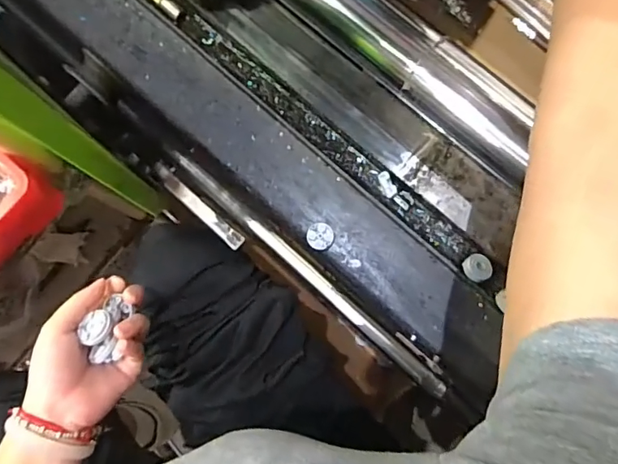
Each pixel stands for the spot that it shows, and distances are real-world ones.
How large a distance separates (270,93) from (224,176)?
0.368 ft

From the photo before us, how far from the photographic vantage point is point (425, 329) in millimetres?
533

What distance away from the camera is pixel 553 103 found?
0.269 metres

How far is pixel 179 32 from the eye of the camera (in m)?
0.603

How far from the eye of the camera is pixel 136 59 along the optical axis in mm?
604

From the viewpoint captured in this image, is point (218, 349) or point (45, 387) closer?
point (45, 387)

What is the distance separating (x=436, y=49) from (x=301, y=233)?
0.239 m

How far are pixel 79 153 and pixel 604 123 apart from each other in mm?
362

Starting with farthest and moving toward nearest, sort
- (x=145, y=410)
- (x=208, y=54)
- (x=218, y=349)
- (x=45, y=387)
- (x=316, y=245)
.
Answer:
1. (x=145, y=410)
2. (x=208, y=54)
3. (x=316, y=245)
4. (x=218, y=349)
5. (x=45, y=387)

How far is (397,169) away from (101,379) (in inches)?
13.90

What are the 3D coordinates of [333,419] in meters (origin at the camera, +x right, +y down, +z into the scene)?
(0.026, 0.197, 0.518)

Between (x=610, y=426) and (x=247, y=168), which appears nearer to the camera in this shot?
(x=610, y=426)

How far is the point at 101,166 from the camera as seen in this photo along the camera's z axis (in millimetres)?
422

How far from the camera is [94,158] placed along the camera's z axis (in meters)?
0.411

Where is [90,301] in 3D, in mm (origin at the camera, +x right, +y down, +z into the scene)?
(-183, 59, 419)

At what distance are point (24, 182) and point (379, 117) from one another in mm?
385

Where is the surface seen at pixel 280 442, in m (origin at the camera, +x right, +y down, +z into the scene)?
(-0.017, 0.128, 0.300)

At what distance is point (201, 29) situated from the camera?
0.602m

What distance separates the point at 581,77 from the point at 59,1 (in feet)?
2.042

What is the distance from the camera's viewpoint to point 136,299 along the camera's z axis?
1.402ft

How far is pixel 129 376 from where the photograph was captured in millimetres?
421

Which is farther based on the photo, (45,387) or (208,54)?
(208,54)

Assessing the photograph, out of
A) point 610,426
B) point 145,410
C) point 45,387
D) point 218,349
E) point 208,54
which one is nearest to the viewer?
point 610,426
